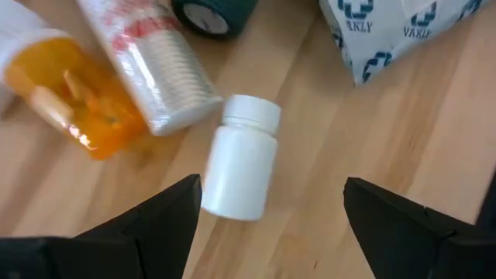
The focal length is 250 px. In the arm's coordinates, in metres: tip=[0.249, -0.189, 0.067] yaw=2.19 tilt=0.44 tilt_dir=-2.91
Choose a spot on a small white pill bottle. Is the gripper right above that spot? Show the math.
Small white pill bottle: pixel (241, 167)
Going straight down, the gripper lands at: (255, 177)
Gap right in the picture ~ -0.009 m
Gap up in the picture ~ 0.006 m
Picture right, in the arm's axes = (cos(yaw), sin(yaw)) = (cos(2.19), sin(2.19)) = (-0.580, 0.814)
Picture up, in the arm's axes = (-sin(yaw), cos(yaw)) = (-0.814, -0.580)
Move = gap right * picture right + gap up * picture up = -0.009 * (-0.580, 0.814) + 0.006 * (-0.814, -0.580) = (0.000, -0.011) m
Goal = tip + move = (0.249, -0.189) + (0.000, -0.011) = (0.249, -0.200) m
Length of the move = sqrt(0.000**2 + (-0.011)**2) = 0.011 m
Lined up (within 0.02 m)? 0.011 < 0.02, so yes
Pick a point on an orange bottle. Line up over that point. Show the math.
Orange bottle: pixel (77, 92)
Going straight down, the gripper lands at: (255, 177)
Gap right in the picture ~ -0.101 m
Gap up in the picture ~ 0.049 m
Picture right, in the arm's axes = (cos(yaw), sin(yaw)) = (cos(2.19), sin(2.19)) = (-0.580, 0.814)
Picture up, in the arm's axes = (-sin(yaw), cos(yaw)) = (-0.814, -0.580)
Move = gap right * picture right + gap up * picture up = -0.101 * (-0.580, 0.814) + 0.049 * (-0.814, -0.580) = (0.019, -0.111) m
Goal = tip + move = (0.249, -0.189) + (0.019, -0.111) = (0.268, -0.300) m
Length of the move = sqrt(0.019**2 + (-0.111)**2) = 0.113 m
Already lined up (within 0.02 m)? 0.113 >= 0.02, so no
